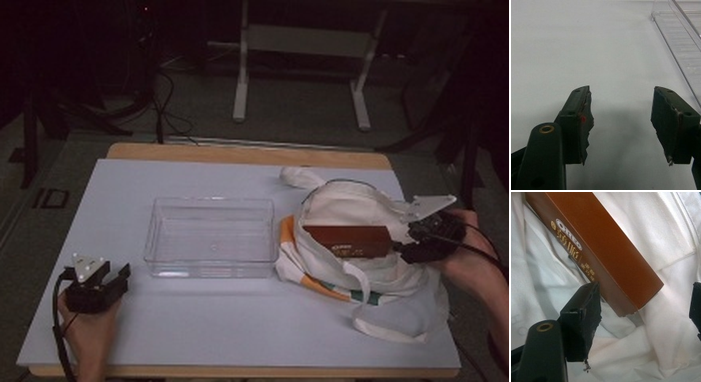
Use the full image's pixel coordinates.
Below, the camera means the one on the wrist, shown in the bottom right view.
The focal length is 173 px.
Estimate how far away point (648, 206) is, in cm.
22.5
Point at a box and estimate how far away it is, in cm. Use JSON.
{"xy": [596, 243], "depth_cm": 17.5}
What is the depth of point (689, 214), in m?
0.212
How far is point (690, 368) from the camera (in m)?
0.192
